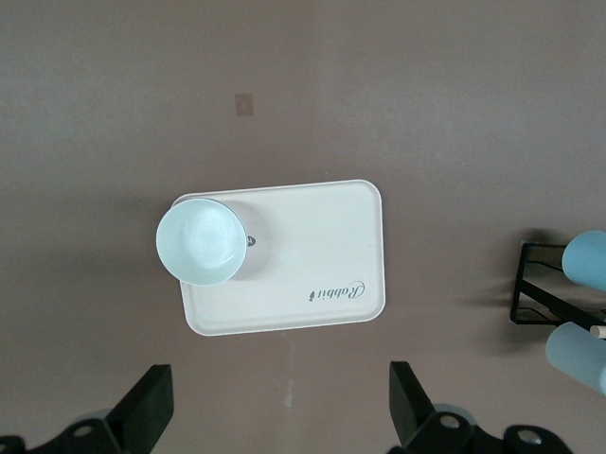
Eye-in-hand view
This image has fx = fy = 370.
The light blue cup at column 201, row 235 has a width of 11.8 centimeters.
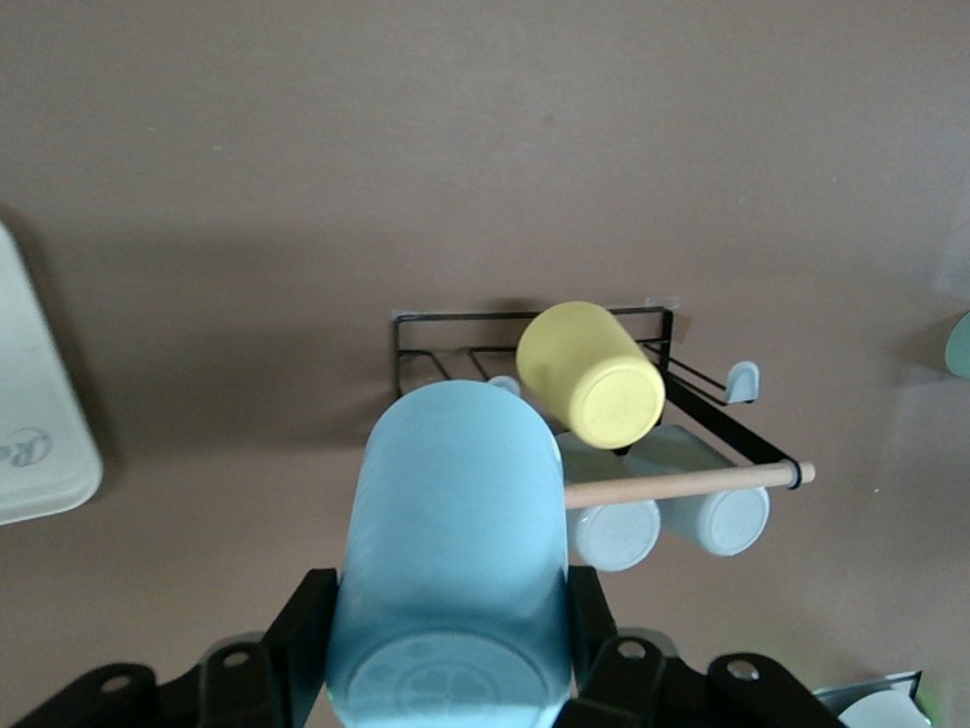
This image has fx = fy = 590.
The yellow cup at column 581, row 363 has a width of 6.4 centimeters.
